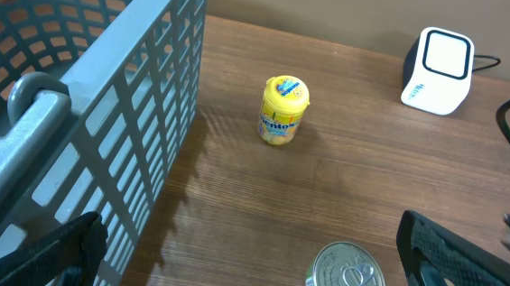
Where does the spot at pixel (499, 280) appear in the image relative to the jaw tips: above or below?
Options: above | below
below
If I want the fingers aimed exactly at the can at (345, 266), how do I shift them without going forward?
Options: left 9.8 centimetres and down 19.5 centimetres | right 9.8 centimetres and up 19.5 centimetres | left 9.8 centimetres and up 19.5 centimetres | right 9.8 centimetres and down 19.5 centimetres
right 9.8 centimetres and down 19.5 centimetres
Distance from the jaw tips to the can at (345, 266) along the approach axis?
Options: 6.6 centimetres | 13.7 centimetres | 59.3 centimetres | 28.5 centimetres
13.7 centimetres
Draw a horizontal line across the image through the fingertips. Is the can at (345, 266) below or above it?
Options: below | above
below
